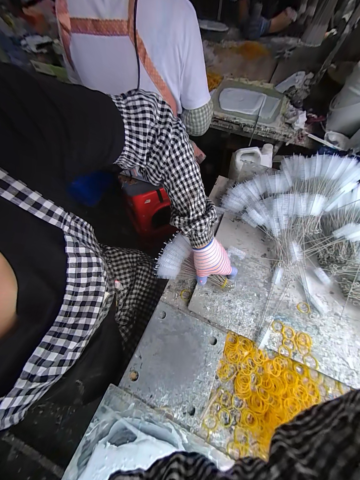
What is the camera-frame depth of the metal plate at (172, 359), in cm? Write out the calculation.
Edge pixels: (198, 319), (155, 408)
Actual size across the line of sight ~ 23.7 cm
Size in pixels = sqrt((198 - 155)**2 + (408 - 319)**2) = 99 px
Focal length ~ 170 px
Depth = focal length * actual size / size in pixels = 170 * 23.7 / 99 = 40.7 cm
